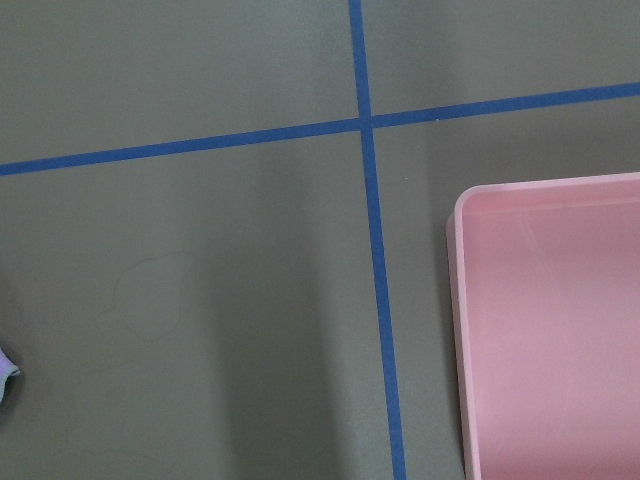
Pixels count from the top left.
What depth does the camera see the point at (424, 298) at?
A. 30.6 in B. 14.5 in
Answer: B. 14.5 in
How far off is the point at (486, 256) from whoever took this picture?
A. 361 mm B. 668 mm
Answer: A. 361 mm
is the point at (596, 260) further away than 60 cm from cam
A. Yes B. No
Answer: B. No
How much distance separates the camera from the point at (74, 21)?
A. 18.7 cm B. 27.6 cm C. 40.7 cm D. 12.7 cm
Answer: C. 40.7 cm
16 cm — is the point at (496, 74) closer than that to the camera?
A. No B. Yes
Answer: A. No
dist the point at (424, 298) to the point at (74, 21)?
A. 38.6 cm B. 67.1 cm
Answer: A. 38.6 cm
